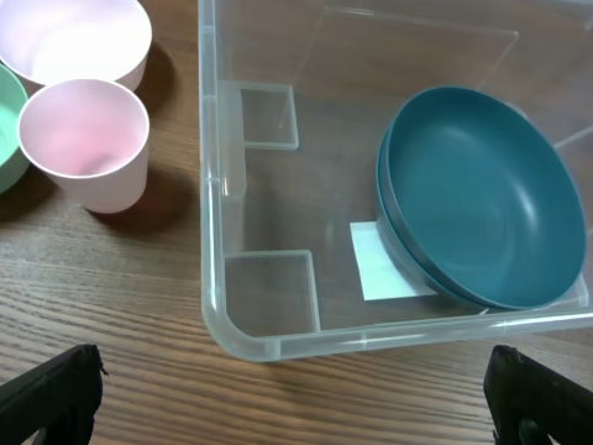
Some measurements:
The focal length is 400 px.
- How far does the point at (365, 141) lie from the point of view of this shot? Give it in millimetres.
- The depth is 396 millimetres.
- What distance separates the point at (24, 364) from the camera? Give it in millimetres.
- It's about 267 millimetres away.
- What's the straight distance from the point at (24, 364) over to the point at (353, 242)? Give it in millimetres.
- ~262 millimetres
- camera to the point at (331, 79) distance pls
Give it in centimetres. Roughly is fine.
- Depth: 40 centimetres.
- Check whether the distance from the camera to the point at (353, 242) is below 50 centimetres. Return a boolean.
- true
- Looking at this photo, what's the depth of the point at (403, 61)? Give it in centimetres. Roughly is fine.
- Around 38 centimetres.
